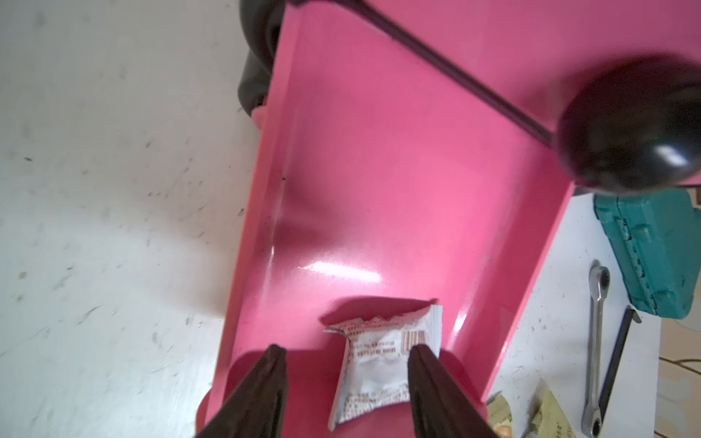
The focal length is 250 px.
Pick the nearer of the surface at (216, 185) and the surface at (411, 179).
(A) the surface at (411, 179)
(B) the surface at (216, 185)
A
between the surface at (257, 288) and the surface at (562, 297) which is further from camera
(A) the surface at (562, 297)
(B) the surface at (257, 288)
A
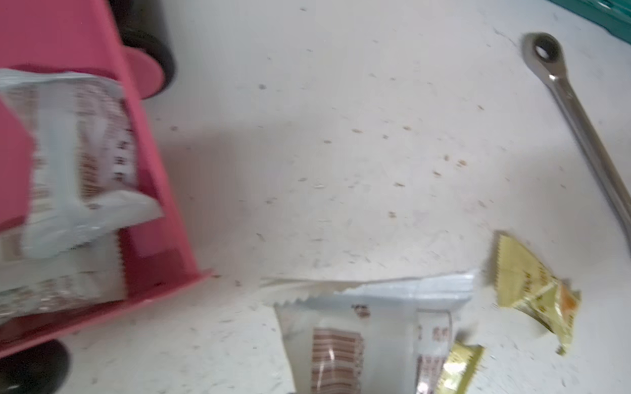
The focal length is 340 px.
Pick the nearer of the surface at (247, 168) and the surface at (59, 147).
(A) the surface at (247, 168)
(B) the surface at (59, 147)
B
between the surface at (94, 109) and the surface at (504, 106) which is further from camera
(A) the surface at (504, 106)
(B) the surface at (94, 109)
A
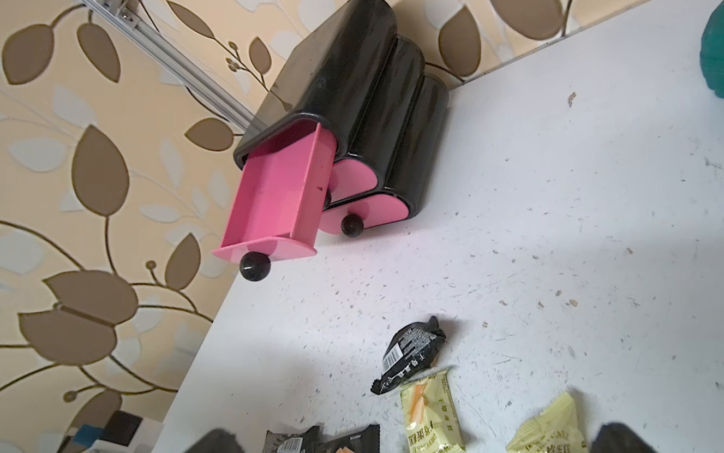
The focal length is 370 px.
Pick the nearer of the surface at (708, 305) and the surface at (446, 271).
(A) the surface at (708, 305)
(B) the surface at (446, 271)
A
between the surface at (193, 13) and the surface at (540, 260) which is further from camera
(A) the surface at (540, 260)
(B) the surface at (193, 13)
B
